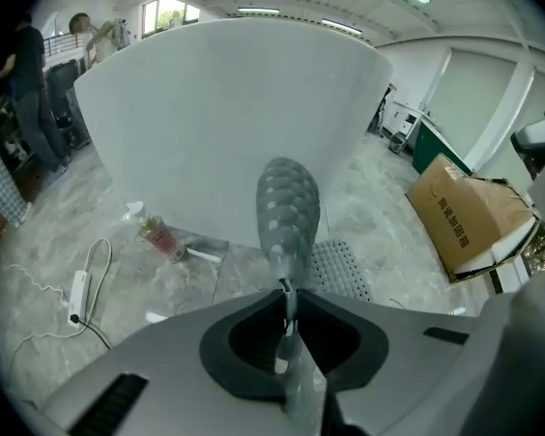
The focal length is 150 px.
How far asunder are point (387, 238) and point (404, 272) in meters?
0.198

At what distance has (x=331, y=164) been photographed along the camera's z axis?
0.840 feet

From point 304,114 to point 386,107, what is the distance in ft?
12.425

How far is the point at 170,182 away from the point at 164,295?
356 mm

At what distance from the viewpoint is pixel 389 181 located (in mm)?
1034

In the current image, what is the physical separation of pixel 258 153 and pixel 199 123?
0.395ft

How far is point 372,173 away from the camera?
1049 mm

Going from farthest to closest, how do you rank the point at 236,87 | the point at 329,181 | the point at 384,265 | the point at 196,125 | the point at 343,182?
the point at 343,182, the point at 384,265, the point at 329,181, the point at 196,125, the point at 236,87

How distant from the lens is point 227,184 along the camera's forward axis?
0.324 metres

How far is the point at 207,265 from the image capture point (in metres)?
0.469

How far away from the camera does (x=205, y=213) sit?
16.62 inches

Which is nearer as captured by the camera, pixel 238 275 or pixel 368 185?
pixel 238 275

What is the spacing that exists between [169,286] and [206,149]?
1.452 ft

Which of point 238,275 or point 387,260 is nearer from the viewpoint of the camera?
point 238,275

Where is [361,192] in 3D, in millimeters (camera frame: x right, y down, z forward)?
(582, -167, 843)

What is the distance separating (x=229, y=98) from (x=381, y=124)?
3666mm

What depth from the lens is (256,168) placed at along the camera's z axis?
28.3 cm

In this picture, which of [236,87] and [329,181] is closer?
[236,87]

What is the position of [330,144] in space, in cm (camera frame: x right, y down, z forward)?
(9.9, -12.8, 22.3)

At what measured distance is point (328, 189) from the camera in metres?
0.318

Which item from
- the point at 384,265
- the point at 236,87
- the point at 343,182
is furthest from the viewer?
the point at 343,182

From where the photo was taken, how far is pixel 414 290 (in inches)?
18.27

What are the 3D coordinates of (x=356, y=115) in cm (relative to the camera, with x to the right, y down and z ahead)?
(12.7, -16.2, 17.8)
